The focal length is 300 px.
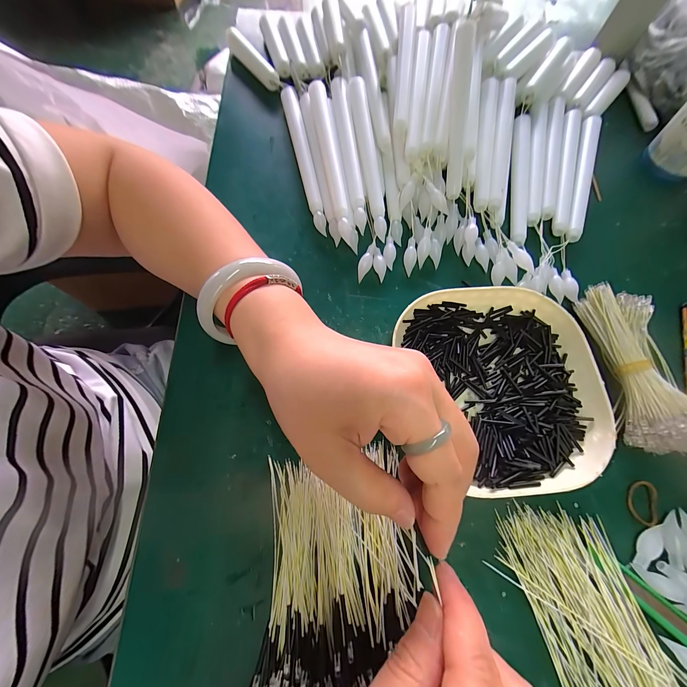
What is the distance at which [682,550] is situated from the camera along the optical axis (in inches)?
7.28

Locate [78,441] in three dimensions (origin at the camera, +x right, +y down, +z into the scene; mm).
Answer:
(-205, 76, 231)

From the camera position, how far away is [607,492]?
199 millimetres

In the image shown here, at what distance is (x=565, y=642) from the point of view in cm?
17.1

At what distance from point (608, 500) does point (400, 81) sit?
0.38 meters

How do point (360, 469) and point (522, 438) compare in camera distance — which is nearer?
point (360, 469)

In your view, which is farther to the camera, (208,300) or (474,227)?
(474,227)

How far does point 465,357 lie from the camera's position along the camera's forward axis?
0.22 meters

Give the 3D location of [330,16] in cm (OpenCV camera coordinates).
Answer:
(-1.7, -41.6, 37.9)

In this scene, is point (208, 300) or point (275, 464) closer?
point (208, 300)

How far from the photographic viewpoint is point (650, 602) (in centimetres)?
17.7

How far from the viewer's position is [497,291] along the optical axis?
23.0cm

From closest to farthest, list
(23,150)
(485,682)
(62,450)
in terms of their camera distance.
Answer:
(485,682) → (23,150) → (62,450)

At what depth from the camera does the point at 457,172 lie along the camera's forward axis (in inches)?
10.04

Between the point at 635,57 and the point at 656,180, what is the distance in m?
0.14

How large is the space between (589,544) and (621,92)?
0.44 m

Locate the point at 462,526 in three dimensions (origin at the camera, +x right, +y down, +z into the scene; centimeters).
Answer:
(7.7, 11.7, 19.2)

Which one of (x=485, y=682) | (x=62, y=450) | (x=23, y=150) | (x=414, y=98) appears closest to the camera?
(x=485, y=682)

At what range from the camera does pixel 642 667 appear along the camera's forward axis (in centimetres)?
15.9

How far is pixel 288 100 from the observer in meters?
0.30

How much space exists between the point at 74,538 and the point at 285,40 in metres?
0.55

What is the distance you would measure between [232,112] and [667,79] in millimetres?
446
